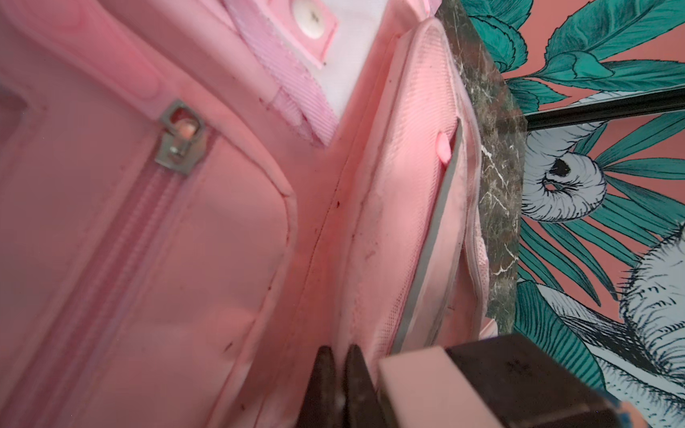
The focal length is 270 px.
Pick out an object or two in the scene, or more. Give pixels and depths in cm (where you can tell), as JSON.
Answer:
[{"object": "white snap button", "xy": [310, 17], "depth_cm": 9.2}, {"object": "pale block", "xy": [419, 390]}]

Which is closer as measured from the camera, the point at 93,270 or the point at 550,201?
the point at 93,270

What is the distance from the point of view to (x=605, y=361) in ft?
1.812

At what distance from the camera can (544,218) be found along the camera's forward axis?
25.66 inches

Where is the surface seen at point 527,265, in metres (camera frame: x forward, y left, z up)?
(0.662, -0.448, -0.116)

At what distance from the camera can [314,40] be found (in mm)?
93

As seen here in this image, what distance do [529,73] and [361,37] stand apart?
1.919 ft

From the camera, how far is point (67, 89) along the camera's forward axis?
59 millimetres

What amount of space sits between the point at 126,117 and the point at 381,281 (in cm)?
10.8

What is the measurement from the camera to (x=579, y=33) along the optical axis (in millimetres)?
427

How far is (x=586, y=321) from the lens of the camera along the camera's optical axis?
0.577m

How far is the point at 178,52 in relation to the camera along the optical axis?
0.230ft

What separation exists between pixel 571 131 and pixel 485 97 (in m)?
0.381

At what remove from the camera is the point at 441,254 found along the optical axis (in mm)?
174

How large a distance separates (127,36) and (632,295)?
31.52 inches

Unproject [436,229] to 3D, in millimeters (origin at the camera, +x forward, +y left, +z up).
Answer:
(162, -56, -8)

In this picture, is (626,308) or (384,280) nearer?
(384,280)

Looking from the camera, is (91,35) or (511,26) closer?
(91,35)
